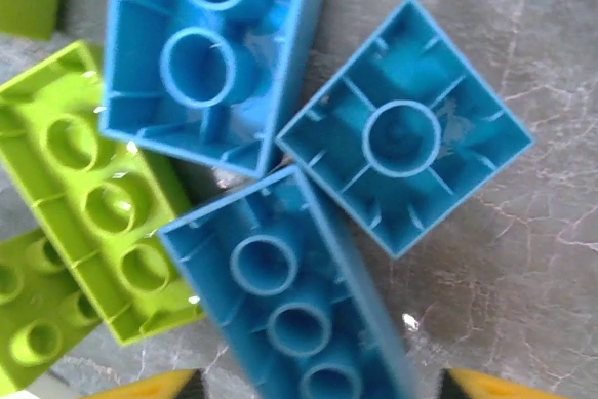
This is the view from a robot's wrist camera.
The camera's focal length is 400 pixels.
**Question:** If the long blue brick at <295, 322> drifted to the left in the image, would it gain clearance from the lime brick at <90, 199>?
(A) no
(B) yes
**Answer:** A

**Question:** After rotating the image 180 degrees, does the lime brick at <90, 199> appear to the left of the long blue brick at <295, 322>?
(A) no
(B) yes
**Answer:** A

**Question:** Reading the photo right to left like a line of Arabic text, do you come to the square blue brick at <403, 137> before or after the photo's centre?
(A) before
(B) after
**Answer:** A

**Question:** Rotating the picture 90 degrees counterclockwise, which would sit farther right, the lime brick at <90, 199> or the square blue brick at <403, 137>?
(A) the square blue brick
(B) the lime brick
**Answer:** B

**Question:** If you read the image row by row starting at the top edge, which of the lime brick at <90, 199> or the square blue brick at <403, 137> comes up first?
(A) the square blue brick
(B) the lime brick
**Answer:** A

